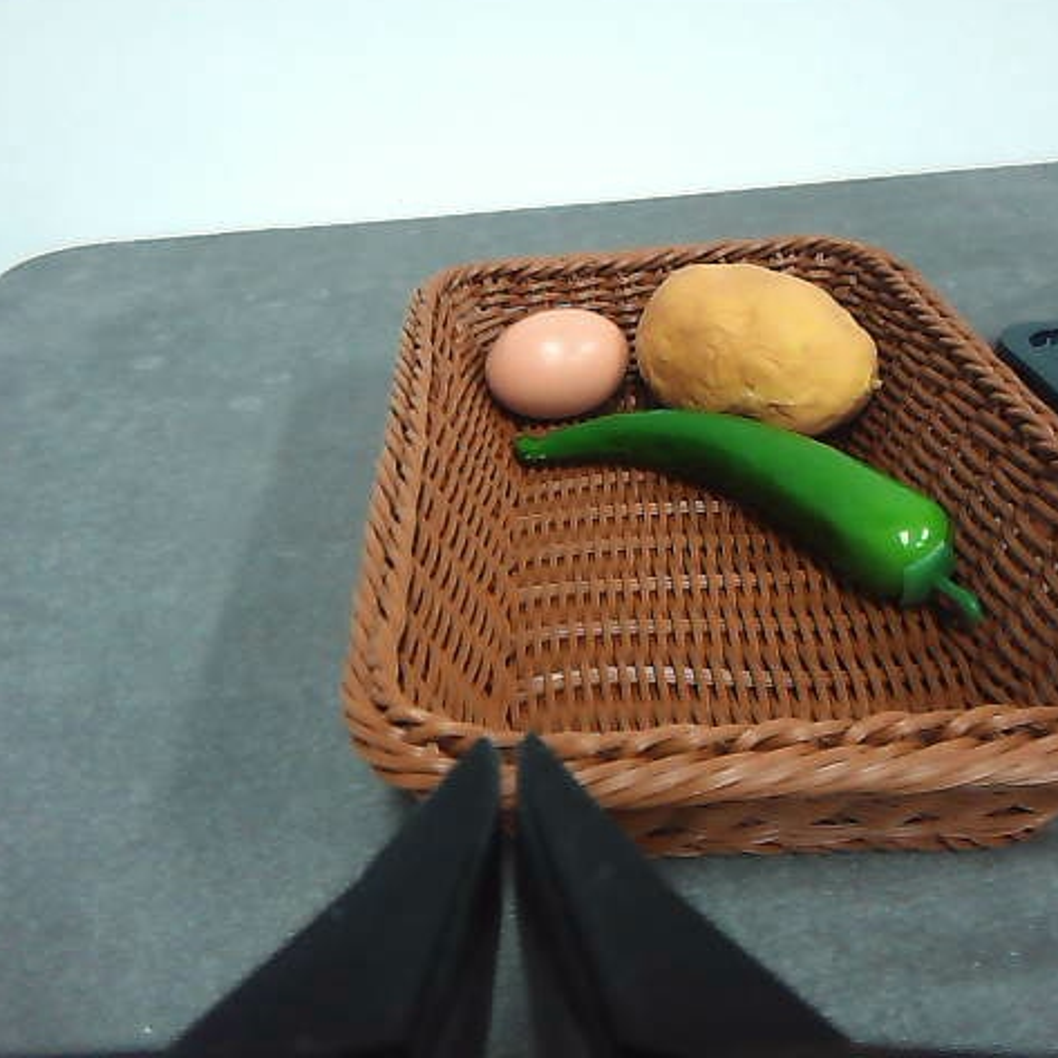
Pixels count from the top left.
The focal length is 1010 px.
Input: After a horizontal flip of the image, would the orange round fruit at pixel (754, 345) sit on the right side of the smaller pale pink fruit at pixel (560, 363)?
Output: no
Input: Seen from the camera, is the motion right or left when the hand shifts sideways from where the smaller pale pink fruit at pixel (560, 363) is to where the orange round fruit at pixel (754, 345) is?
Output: right
